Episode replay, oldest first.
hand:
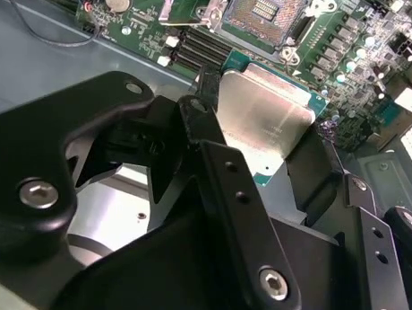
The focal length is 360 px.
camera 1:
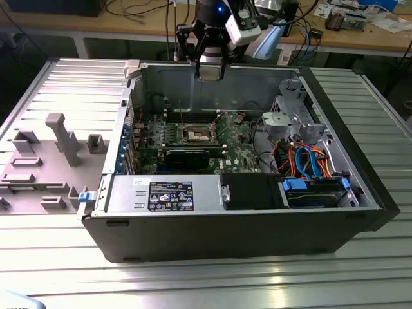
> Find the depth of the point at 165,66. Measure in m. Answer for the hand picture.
Close to 0.331 m.
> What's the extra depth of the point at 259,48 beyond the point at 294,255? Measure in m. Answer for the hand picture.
By about 0.226 m.
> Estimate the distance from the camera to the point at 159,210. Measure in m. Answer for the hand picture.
Somewhere near 0.106 m.
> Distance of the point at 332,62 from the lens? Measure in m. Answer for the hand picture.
The depth is 0.310 m.
